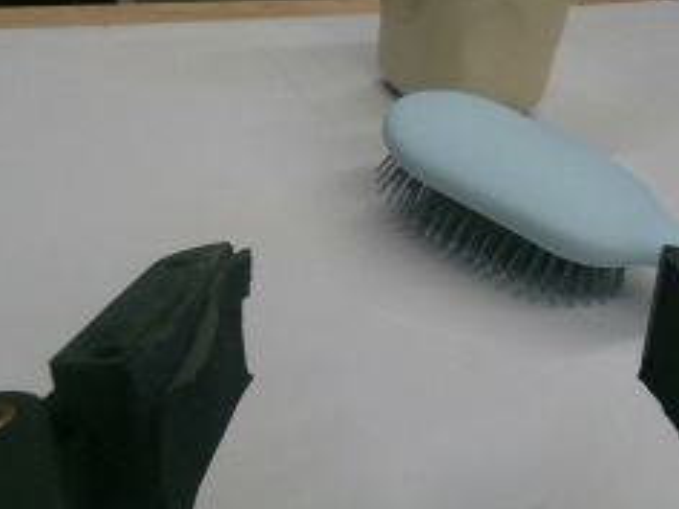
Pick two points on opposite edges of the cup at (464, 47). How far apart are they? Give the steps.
Real span ≈ 9.6 cm
Endpoints: (378, 47), (556, 47)
Apparent span = 556 − 378 = 178 px
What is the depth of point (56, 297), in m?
0.21
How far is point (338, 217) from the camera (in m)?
0.27
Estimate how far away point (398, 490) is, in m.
0.17
